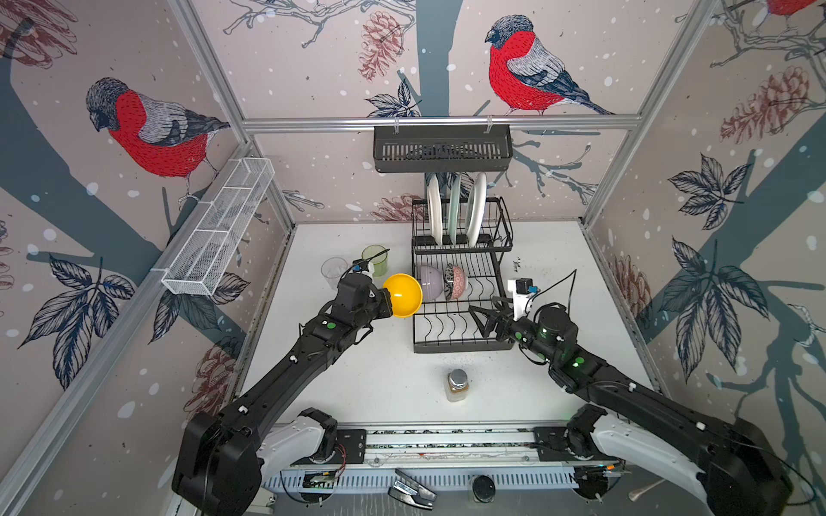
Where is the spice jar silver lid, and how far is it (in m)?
(457, 387), 0.734 m
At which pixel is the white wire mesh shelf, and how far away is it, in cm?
(234, 198), 86.9 cm
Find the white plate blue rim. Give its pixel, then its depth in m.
(476, 213), 0.770 m
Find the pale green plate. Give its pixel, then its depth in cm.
(454, 200), 77.7 cm
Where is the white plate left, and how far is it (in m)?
(433, 201), 0.781 m
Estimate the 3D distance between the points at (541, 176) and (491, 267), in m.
0.390
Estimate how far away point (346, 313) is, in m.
0.615
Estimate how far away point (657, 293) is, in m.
0.895
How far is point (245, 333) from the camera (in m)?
0.987
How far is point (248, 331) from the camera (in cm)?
99.6
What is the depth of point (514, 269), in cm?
108.8
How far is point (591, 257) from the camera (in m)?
1.127
